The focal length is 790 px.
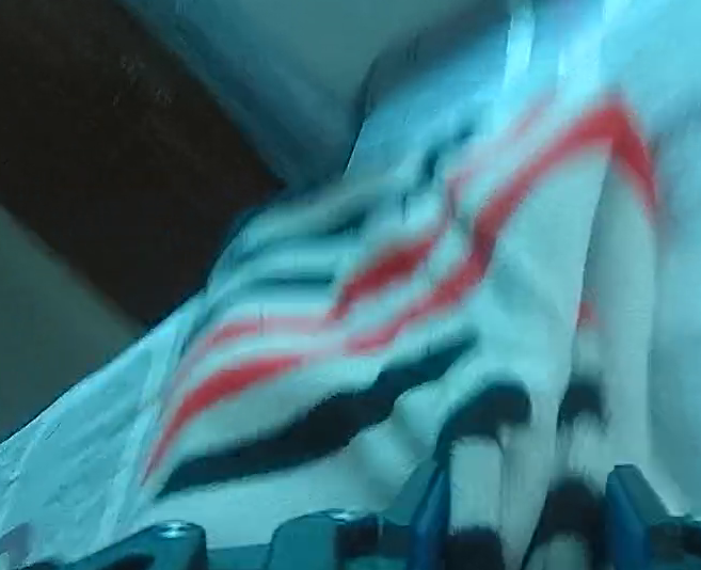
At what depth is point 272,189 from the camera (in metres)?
2.122

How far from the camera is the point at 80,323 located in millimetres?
2396

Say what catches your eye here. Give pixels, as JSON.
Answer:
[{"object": "sweater", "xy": [385, 307]}]

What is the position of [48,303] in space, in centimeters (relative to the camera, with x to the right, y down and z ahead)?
(-94.7, 5.2, 234.6)

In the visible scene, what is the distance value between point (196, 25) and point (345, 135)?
0.441 meters

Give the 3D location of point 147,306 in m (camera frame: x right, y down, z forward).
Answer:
(-0.642, 0.065, 2.442)

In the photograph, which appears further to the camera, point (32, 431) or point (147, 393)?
point (32, 431)

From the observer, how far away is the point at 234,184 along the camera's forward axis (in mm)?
2130

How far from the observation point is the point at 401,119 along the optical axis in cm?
143.9

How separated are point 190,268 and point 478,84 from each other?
1265 mm

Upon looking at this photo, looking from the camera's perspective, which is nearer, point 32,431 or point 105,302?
point 32,431

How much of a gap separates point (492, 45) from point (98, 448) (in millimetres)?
1118

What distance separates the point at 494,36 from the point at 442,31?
0.275 meters

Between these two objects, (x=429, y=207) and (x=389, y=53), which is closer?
(x=429, y=207)

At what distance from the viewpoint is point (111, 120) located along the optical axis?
2.077 meters

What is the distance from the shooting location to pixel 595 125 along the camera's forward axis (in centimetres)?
21.9

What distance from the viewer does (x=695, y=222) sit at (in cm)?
23.5

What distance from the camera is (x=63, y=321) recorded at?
236.2 centimetres
